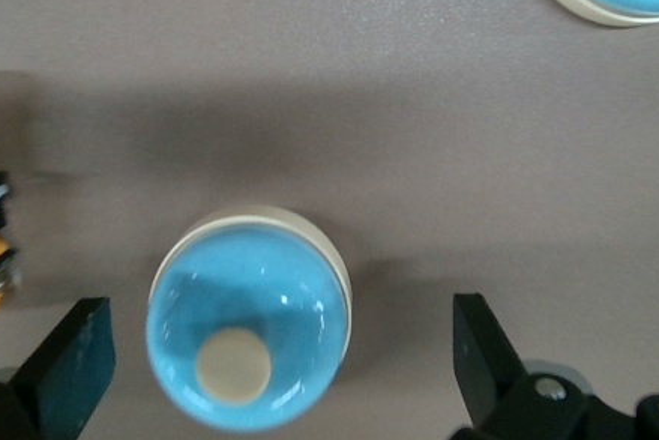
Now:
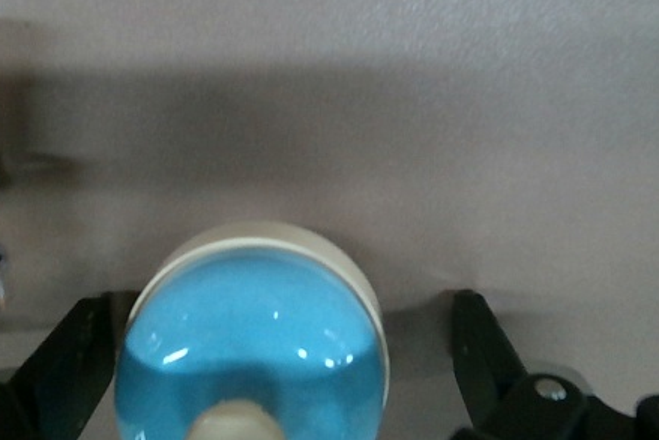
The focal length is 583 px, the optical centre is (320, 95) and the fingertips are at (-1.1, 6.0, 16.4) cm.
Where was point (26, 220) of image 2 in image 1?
[33, 220]
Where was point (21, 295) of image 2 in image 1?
[33, 278]
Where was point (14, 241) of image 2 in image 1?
[25, 237]
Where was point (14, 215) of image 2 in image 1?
[24, 218]
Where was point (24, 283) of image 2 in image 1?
[35, 269]
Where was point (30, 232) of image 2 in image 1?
[37, 230]
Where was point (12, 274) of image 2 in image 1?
[26, 263]
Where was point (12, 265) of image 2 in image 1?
[25, 256]
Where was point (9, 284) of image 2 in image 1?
[24, 271]
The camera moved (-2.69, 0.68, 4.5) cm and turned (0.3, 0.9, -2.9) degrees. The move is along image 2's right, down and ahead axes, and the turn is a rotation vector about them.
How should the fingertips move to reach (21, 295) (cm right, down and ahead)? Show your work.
Match in image 1: (33, 278)
Lens distortion: small
Corrected for the turn = (33, 278) rotated by (-0.3, -0.9, 2.9) degrees = (12, 268)
Disparity in y = 268 − 295 = -27 px
Pixels from centre = 268 − 95 = 173 px
Depth = (focal length × move down − pixels from centre × move ahead) ÷ disparity = (583 × 0.68 − 173 × 4.5) ÷ (-27) = (396.44 − 778.5) ÷ (-27) = -382.06 ÷ (-27) = 14.2 cm
Right of the camera = (x − centre x) × depth ÷ focal length = (21 − 320) × 14.2 ÷ 583 = -7.3 cm
Down from the camera = (y − centre y) × depth ÷ focal length = (295 − 95) × 14.2 ÷ 583 = 4.9 cm
Offset = (right, down, depth) − fingertips = (-7.3, 4.9, 14.2) − (-1.1, 6.0, 16.4) = (-6.2, -1.1, -2.2) cm
Would closing now pinch that exact spot? no
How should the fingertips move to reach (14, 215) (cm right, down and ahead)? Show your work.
Match in image 1: (24, 218)
Lens distortion: small
Corrected for the turn = (24, 218) rotated by (-0.3, -0.9, 2.9) degrees = (6, 207)
Disparity in x = 6 − 14 = -8 px, too small to triangulate
Estimated depth ≈ 14.4 cm
Right of the camera = (x − centre x) × depth ÷ focal length = (14 − 320) × 14.4 ÷ 583 = -7.6 cm
Down from the camera = (y − centre y) × depth ÷ focal length = (215 − 95) × 14.4 ÷ 583 = 3.0 cm
Offset = (right, down, depth) − fingertips = (-7.6, 3.0, 14.4) − (-1.1, 6.0, 16.4) = (-6.5, -3.0, -2.0) cm
Would closing now pinch that exact spot? no
